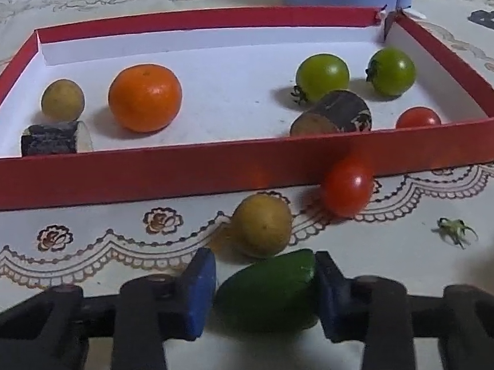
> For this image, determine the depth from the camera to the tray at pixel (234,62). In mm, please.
Close to 322 mm.
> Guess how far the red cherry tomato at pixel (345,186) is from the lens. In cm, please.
Roughly 18.6 cm.
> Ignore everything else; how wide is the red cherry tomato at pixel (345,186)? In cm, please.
About 2.3 cm across.
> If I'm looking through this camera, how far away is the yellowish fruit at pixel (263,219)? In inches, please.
Somewhere near 6.5 in.
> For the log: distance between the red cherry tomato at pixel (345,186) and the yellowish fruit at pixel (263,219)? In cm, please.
That's roughly 4.4 cm.
